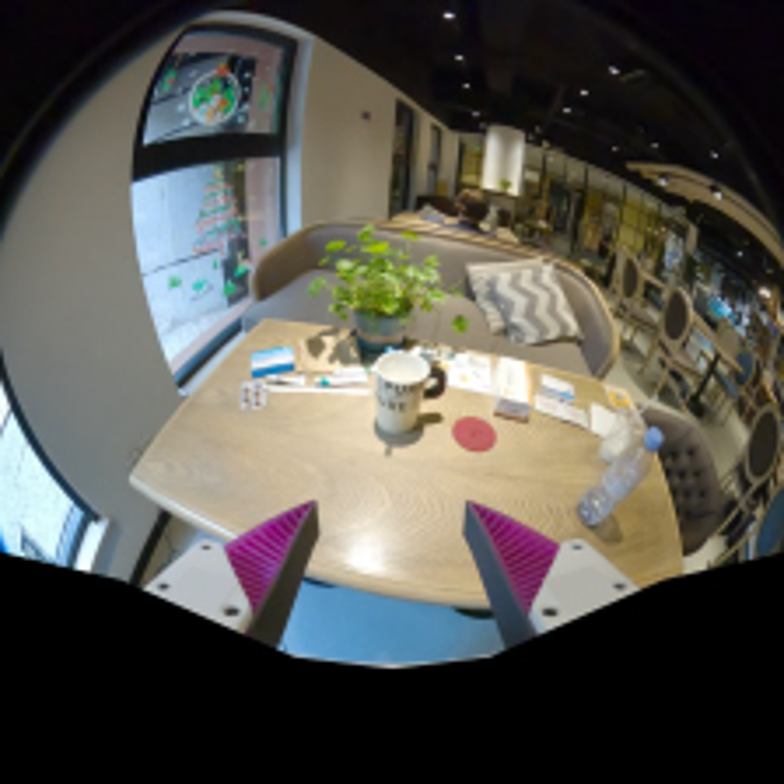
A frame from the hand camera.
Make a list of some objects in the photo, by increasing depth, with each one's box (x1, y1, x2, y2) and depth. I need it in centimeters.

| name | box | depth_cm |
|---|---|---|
| clear plastic bottle | [578, 427, 665, 528] | 34.6 |
| white mug | [374, 350, 448, 434] | 55.8 |
| red round coaster | [452, 416, 497, 452] | 58.8 |
| white card | [238, 382, 266, 410] | 62.3 |
| white card | [497, 357, 528, 402] | 63.5 |
| white card | [592, 402, 616, 438] | 63.6 |
| potted green plant | [308, 224, 458, 350] | 64.3 |
| white card | [536, 396, 588, 427] | 66.8 |
| blue and white box | [252, 346, 294, 378] | 66.8 |
| white card | [539, 374, 574, 399] | 69.9 |
| white card | [448, 354, 494, 392] | 74.9 |
| zigzag patterned pillow | [490, 266, 581, 343] | 128.6 |
| zigzag patterned pillow | [466, 256, 542, 336] | 143.7 |
| grey sofa | [242, 220, 620, 378] | 147.1 |
| white cylindrical lamp | [483, 126, 525, 196] | 352.6 |

